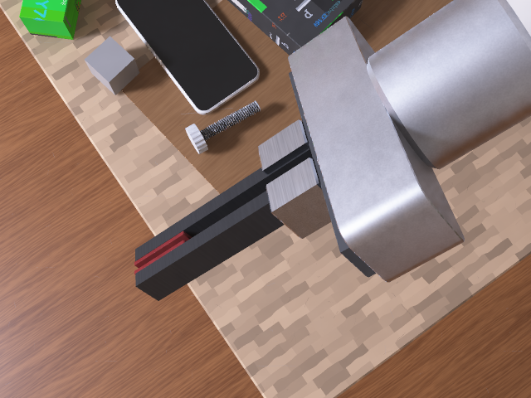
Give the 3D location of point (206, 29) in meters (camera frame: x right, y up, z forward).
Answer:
(-0.061, 0.174, 0.723)

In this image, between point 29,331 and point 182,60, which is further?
point 29,331

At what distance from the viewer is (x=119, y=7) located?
727mm

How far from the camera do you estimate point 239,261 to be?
680 mm

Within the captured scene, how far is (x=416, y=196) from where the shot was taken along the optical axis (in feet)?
0.893

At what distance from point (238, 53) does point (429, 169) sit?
1.420 feet

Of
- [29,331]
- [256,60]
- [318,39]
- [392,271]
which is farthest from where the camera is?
[29,331]

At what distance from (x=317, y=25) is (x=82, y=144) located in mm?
976

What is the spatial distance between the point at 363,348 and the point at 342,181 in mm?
398

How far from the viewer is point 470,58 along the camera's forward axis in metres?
0.289

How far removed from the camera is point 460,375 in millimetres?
1461

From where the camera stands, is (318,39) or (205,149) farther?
(205,149)

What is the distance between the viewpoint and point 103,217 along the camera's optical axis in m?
1.520

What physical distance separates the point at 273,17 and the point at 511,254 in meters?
0.328

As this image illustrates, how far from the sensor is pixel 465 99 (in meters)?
0.293

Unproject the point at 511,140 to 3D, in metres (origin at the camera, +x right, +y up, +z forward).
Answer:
(0.248, 0.059, 0.714)

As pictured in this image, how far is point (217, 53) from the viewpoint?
71.7 centimetres
